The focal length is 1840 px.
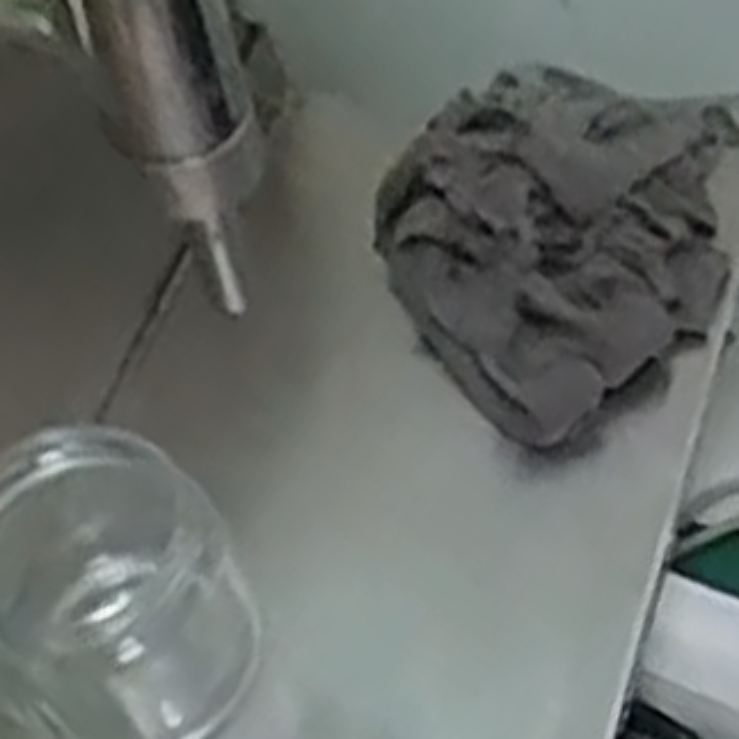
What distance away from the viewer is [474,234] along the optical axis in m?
0.524

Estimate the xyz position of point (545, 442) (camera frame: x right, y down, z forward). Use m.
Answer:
(0.048, 0.020, 0.503)

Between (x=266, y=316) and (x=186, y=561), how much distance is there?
16.6cm

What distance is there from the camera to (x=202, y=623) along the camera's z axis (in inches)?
19.33

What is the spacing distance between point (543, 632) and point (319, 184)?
0.182 metres

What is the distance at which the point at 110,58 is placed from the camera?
343 mm

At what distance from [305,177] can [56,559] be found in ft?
0.600

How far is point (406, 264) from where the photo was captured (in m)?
0.532

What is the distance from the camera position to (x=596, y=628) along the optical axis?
65.2 centimetres

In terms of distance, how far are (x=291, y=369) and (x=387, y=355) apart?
1.35 inches

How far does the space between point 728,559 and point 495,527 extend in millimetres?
246

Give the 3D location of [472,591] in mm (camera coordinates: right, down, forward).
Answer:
(37, 80, 658)

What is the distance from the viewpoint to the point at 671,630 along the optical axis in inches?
29.06

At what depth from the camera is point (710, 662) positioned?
2.385 feet

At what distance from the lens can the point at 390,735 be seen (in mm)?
675

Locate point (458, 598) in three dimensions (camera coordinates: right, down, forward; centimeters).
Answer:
(3.2, 8.2, 66.0)

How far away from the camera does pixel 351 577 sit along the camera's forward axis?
66.1cm

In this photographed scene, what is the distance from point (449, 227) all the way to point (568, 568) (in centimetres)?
16.8
